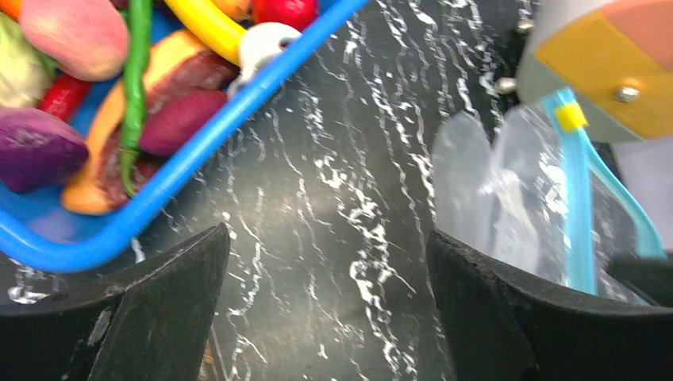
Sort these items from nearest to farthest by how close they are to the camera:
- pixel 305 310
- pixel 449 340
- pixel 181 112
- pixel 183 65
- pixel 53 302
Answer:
pixel 53 302 < pixel 449 340 < pixel 181 112 < pixel 183 65 < pixel 305 310

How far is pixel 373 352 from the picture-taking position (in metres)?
0.400

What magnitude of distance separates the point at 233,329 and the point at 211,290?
0.821 ft

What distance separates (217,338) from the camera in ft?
1.142

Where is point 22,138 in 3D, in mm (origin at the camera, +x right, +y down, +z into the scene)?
(-220, -40, 242)

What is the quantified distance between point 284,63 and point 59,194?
0.229m

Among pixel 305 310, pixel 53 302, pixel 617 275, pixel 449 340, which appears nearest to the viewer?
pixel 53 302

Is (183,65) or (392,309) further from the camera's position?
(392,309)

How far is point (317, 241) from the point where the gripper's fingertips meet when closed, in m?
0.255

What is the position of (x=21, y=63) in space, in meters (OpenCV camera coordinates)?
(-0.246, -0.104, 0.270)

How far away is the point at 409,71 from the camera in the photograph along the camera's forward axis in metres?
0.485

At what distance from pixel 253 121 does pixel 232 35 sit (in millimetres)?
95

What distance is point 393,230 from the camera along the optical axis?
0.435 meters

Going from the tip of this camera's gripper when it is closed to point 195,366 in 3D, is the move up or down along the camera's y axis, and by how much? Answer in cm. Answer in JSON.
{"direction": "down", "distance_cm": 4.2}

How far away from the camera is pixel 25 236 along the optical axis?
8.40 inches

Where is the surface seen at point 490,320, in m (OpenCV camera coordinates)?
(0.043, 0.034, 0.091)

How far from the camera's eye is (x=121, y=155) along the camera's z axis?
31.1cm

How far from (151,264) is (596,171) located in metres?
0.229

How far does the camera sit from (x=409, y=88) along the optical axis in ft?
1.574

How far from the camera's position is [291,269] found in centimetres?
38.6

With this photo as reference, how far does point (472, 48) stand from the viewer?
0.531 m

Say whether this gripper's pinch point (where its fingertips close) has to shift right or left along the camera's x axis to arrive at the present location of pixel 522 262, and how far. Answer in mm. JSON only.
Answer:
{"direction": "right", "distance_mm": 119}

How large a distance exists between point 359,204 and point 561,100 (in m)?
0.264

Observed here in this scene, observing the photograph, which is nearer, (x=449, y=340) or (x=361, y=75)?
(x=449, y=340)

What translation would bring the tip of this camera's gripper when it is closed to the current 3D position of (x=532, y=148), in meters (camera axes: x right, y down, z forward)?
(0.127, -0.047, 0.061)

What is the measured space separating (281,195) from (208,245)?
267mm

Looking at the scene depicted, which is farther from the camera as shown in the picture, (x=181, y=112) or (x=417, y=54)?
(x=417, y=54)
